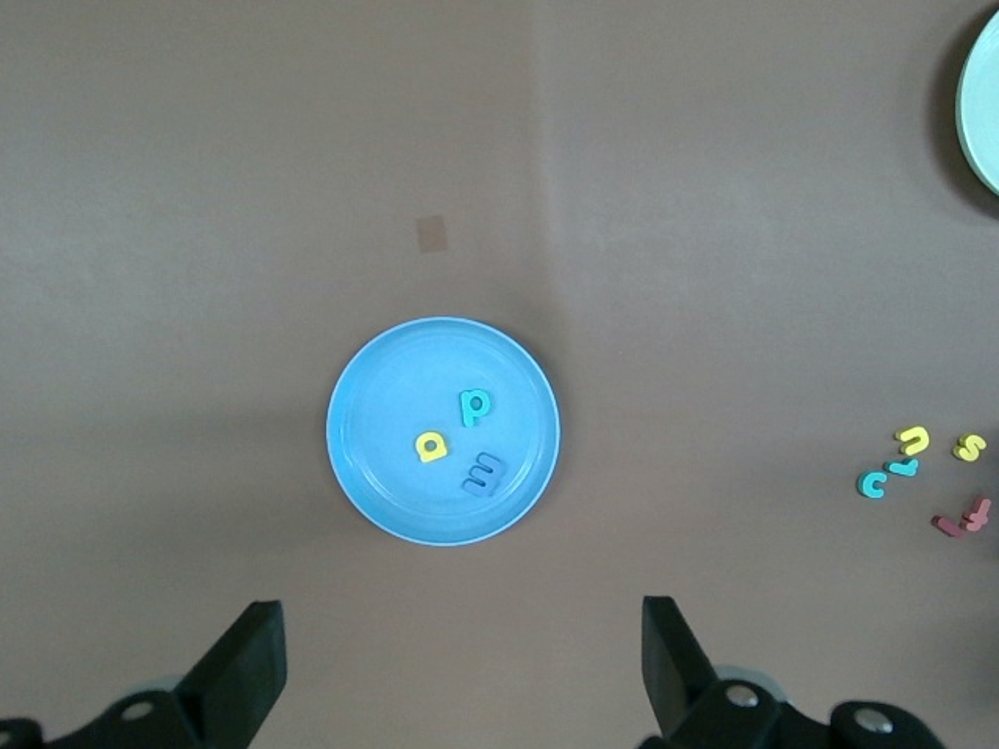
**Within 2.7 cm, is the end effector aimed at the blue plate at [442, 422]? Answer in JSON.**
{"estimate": false}

